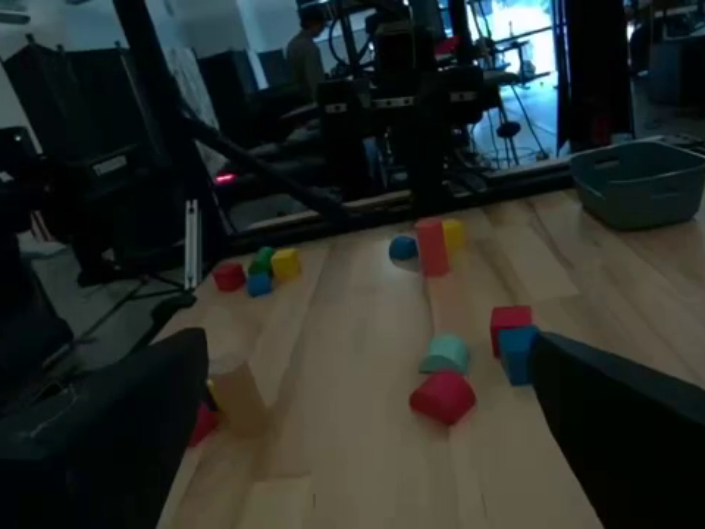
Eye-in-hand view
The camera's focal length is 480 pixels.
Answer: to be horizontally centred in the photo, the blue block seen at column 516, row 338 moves left.
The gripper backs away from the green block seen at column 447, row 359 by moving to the left.
